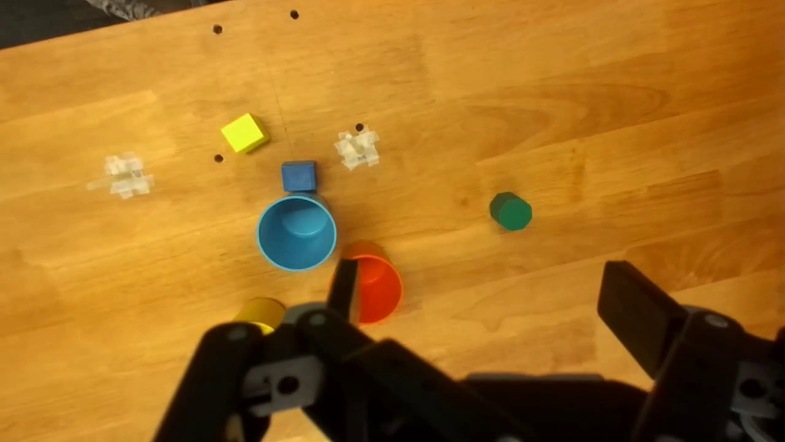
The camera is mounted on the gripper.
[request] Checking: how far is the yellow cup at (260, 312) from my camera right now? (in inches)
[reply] Around 19.5in.
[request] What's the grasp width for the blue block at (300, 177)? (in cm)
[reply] 3.7cm wide.
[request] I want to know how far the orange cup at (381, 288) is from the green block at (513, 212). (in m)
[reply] approx 0.174m
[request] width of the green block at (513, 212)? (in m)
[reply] 0.050m
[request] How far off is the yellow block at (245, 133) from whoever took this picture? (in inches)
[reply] Roughly 18.4in.
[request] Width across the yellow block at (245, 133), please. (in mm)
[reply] 39mm
